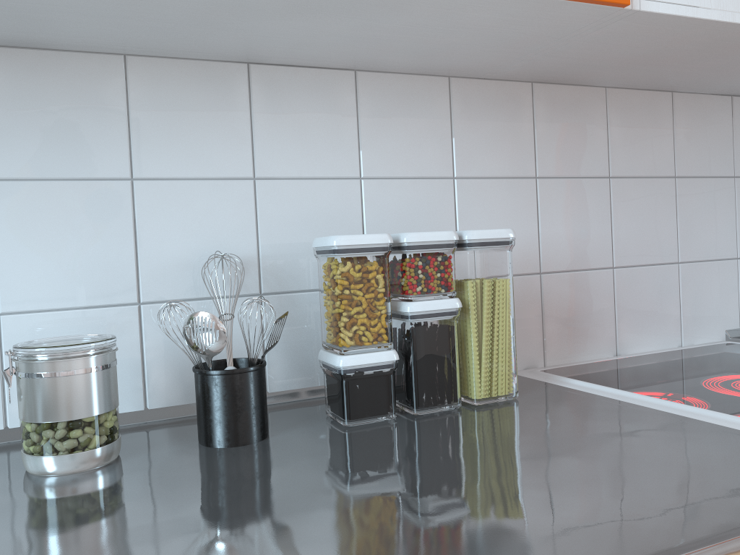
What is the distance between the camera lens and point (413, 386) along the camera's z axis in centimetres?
91

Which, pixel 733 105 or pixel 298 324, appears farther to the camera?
pixel 733 105

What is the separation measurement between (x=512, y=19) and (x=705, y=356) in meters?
0.78

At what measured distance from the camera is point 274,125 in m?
1.04

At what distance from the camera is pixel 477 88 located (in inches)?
46.9

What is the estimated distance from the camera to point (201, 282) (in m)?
1.00

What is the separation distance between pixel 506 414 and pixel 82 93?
760 mm

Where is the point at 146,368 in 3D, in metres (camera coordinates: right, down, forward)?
(-0.31, 0.15, 0.96)

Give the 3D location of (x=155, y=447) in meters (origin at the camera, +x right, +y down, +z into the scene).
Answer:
(-0.25, 0.23, 0.82)

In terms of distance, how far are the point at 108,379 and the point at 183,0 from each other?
1.52ft

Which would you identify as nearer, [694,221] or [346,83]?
[346,83]

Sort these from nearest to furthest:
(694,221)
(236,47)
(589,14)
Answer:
(589,14) → (236,47) → (694,221)

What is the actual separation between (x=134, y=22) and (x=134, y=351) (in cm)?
46

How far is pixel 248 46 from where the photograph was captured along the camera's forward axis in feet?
3.11

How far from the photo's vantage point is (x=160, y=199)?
3.19ft

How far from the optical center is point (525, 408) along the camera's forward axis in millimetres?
918

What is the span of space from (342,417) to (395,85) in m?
0.59

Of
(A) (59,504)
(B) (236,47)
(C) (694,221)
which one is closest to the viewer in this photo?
(A) (59,504)

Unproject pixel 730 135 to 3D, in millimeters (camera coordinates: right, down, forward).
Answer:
(862, -306, 1455)

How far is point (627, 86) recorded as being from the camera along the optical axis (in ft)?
4.33

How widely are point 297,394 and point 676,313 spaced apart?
0.87 m

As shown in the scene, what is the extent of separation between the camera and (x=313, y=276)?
107 centimetres

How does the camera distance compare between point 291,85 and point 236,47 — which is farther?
point 291,85
